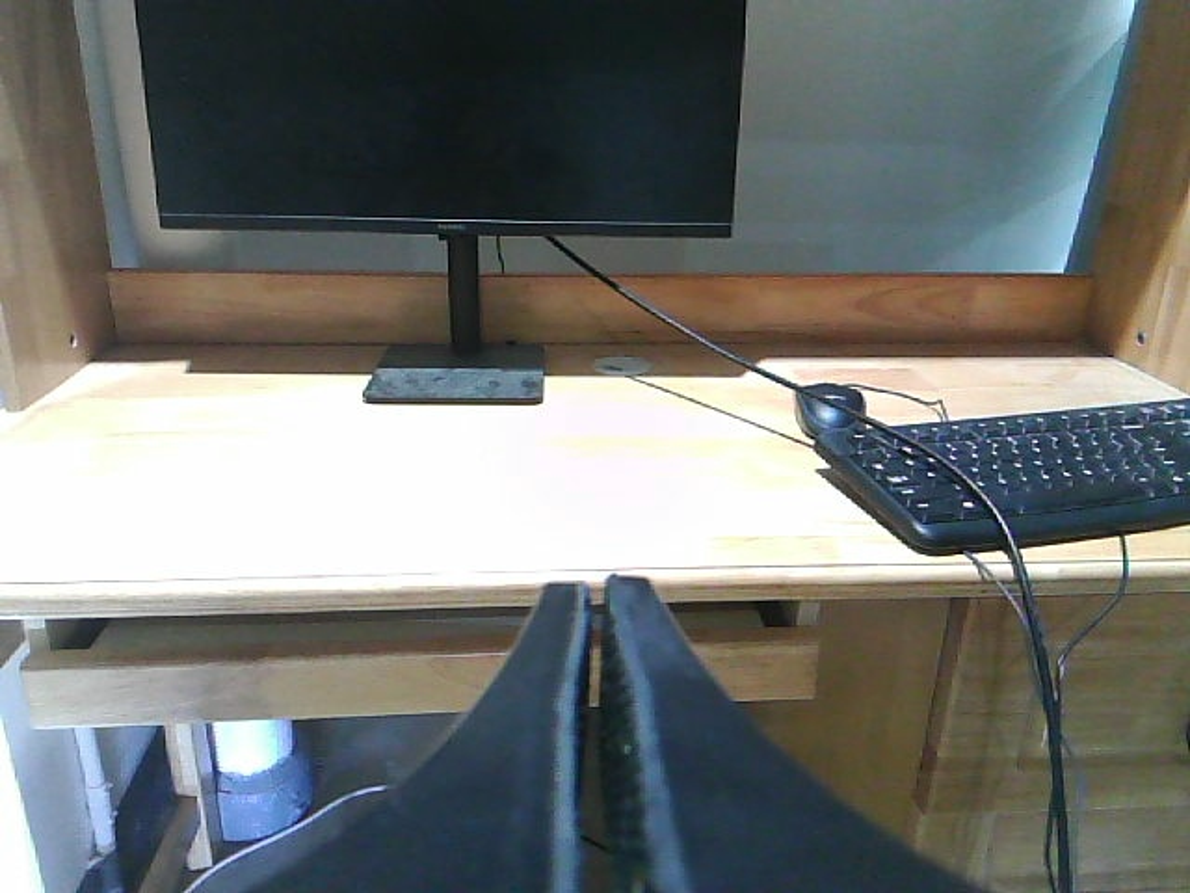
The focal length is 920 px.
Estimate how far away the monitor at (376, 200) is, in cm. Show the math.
True size: about 53.5 cm
Opposite edges: (155, 200), (733, 200)
Size in the image = 733 - 155 = 578 px
Distance = focal length * true size / size in the image = 920 * 53.5 / 578 = 85.2 cm
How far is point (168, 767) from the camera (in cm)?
123.9
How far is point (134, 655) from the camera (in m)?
0.604
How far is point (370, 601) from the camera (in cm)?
59.4
